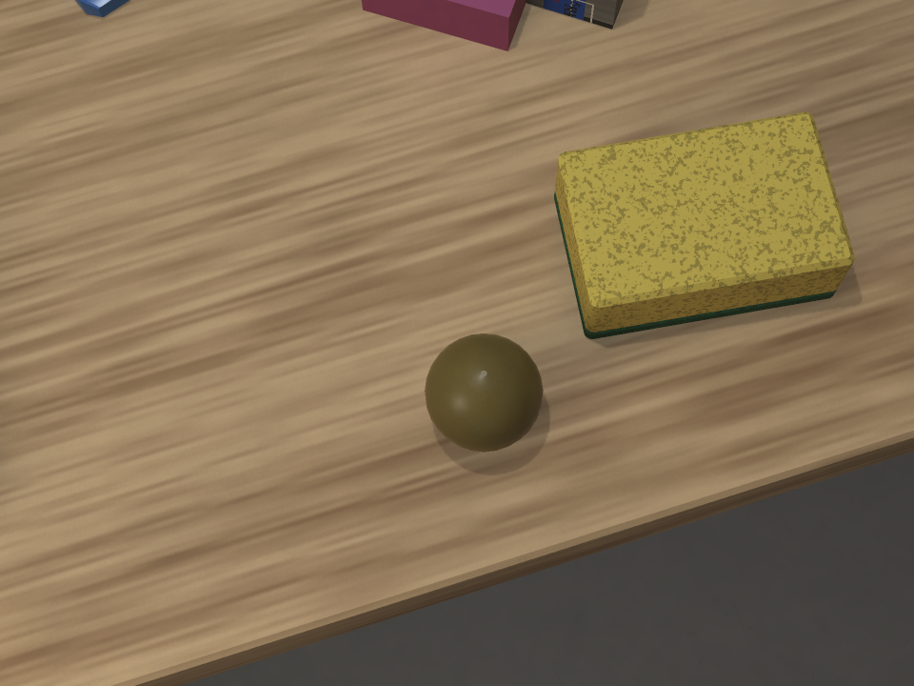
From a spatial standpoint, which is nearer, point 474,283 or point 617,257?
point 617,257

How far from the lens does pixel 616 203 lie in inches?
19.63

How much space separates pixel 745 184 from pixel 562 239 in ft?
0.230

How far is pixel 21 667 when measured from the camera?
481 millimetres

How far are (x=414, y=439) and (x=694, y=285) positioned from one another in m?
0.110

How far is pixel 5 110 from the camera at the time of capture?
0.553 meters

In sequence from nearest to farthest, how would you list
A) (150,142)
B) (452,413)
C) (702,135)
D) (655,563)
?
(452,413) → (702,135) → (150,142) → (655,563)

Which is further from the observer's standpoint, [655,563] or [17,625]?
[655,563]

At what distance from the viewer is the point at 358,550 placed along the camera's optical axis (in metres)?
0.492

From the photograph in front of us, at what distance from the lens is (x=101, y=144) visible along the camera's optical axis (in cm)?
54.7

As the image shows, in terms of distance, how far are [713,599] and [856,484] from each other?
0.165 metres

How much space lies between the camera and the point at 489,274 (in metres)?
0.526

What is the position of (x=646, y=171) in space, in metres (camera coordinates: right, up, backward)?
(0.066, 0.059, -0.503)

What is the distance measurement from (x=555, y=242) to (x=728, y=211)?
0.219 ft

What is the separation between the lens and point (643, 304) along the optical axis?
1.614 feet

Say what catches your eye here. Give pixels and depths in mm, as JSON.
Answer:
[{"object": "sponge", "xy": [701, 225], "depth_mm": 495}]

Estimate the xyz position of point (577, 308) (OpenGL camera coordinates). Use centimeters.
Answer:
(4.3, 1.2, -52.1)

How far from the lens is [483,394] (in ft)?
1.542
